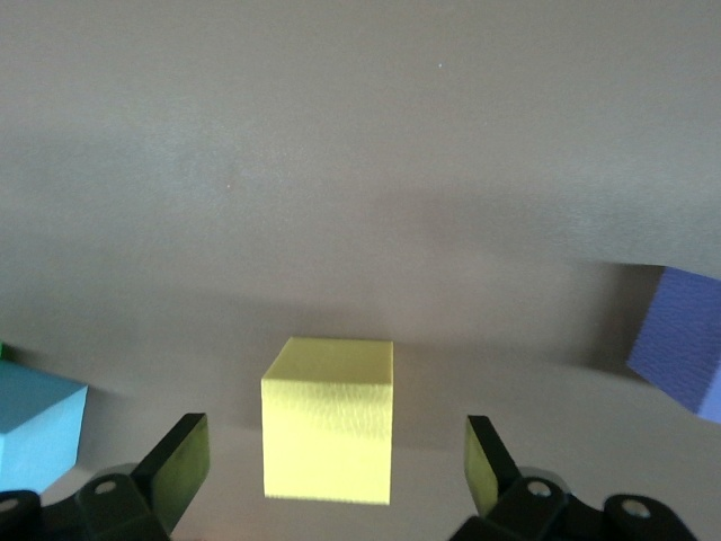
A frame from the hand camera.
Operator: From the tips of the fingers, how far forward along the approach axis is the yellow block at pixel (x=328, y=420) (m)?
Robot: 0.037 metres
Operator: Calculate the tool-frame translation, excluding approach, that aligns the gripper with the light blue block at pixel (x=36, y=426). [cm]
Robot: left: 16.9 centimetres; down: 2.7 centimetres
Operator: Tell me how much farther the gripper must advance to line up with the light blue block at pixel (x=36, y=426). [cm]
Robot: 7.1 centimetres
